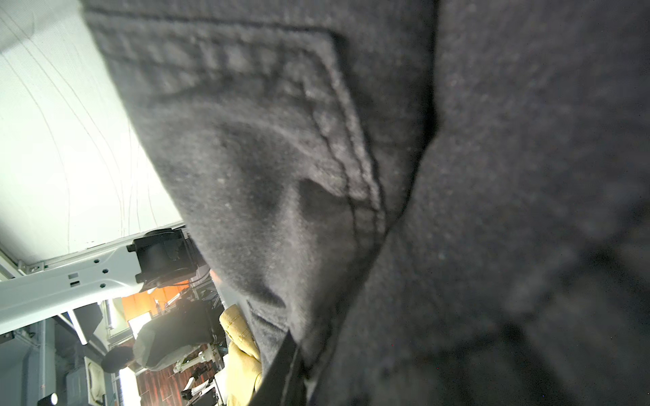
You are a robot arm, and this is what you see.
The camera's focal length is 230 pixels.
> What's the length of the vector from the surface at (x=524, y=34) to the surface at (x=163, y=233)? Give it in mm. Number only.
463
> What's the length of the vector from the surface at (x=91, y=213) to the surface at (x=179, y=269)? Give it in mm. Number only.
440
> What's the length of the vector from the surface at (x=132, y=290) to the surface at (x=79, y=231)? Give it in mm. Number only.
464
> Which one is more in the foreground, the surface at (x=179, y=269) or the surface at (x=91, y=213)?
surface at (x=179, y=269)
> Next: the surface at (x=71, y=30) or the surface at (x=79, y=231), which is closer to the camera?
surface at (x=71, y=30)
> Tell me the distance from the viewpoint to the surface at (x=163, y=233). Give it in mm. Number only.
378
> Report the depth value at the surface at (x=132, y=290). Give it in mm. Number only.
332
